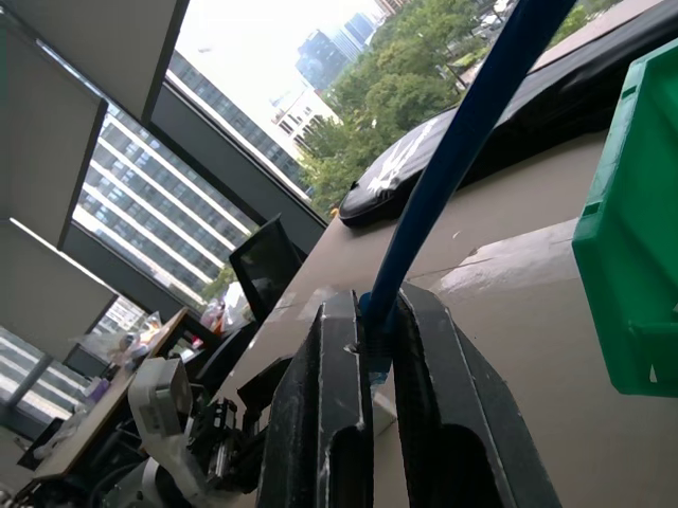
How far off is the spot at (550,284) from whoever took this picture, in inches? 11.1 inches
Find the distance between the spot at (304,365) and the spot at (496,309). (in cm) 26.8 centimetres
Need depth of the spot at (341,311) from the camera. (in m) 0.081 metres
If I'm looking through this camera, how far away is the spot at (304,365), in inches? 2.8 inches
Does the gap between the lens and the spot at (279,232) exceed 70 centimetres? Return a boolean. true
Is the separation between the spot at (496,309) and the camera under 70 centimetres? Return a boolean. true
